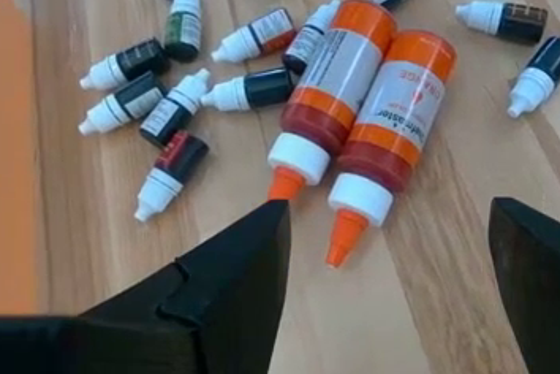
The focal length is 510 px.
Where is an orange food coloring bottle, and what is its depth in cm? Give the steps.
Location: (380, 156)
Opposite edges: (330, 265), (434, 35)
Apparent size = √((434 - 330)² + (265 - 35)²) = 252 px
Actual size ≈ 11.9 cm
Depth = focal length × actual size / apparent size = 510 × 11.9 / 252 = 24.1 cm
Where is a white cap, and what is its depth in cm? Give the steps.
Location: (299, 154)
Opposite edges: (272, 145), (325, 169)
Apparent size = √((325 - 272)² + (169 - 145)²) = 58 px
Actual size ≈ 2.7 cm
Depth = focal length × actual size / apparent size = 510 × 2.7 / 58 = 23.7 cm
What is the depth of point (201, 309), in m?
0.062
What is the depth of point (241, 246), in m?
0.081
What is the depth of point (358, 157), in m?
0.231
